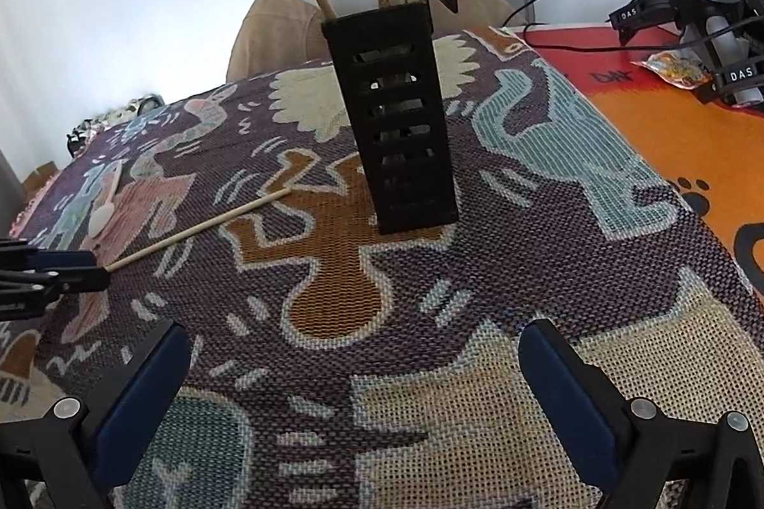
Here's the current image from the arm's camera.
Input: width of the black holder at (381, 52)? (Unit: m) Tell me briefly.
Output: Around 0.044 metres, I'd say.
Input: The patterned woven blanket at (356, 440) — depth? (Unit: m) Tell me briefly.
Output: It's roughly 0.137 metres from the lens.
